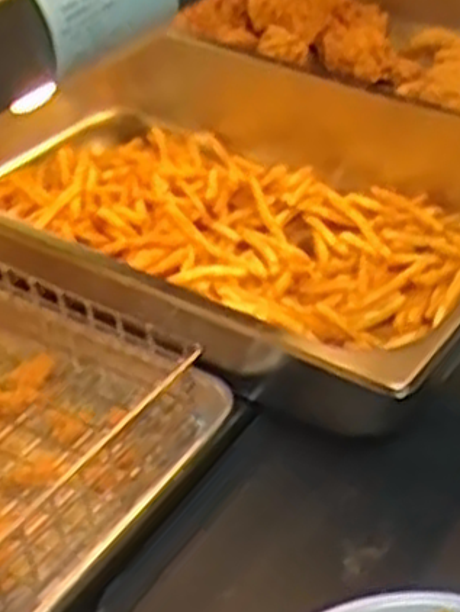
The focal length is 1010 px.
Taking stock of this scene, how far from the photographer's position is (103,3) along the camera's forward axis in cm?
40.0

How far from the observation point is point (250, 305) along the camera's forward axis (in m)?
0.718

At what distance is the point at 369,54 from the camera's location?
1.015 metres

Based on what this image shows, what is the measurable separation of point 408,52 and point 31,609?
0.667 metres

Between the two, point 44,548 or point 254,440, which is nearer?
point 44,548

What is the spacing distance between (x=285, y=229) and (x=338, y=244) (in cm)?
5.8

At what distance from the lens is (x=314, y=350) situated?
0.593 meters

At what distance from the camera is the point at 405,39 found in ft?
3.369

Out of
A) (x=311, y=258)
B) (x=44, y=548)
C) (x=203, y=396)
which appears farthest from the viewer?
(x=311, y=258)

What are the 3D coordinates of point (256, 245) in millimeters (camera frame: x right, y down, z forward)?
(22, -48, 830)

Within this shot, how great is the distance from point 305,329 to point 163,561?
190mm

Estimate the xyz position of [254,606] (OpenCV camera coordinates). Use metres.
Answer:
(0.015, 0.191, 0.629)

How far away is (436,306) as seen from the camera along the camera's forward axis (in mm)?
742

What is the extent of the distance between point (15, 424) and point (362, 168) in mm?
403

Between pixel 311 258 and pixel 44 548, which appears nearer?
pixel 44 548

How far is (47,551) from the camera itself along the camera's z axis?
59.8cm

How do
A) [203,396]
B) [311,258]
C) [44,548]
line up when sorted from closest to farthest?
[44,548], [203,396], [311,258]

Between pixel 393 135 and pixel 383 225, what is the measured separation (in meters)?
0.088

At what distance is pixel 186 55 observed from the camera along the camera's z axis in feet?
3.057

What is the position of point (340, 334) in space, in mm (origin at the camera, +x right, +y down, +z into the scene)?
(79, 20, 717)

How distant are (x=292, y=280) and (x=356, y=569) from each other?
230 mm

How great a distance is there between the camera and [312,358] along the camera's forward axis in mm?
591
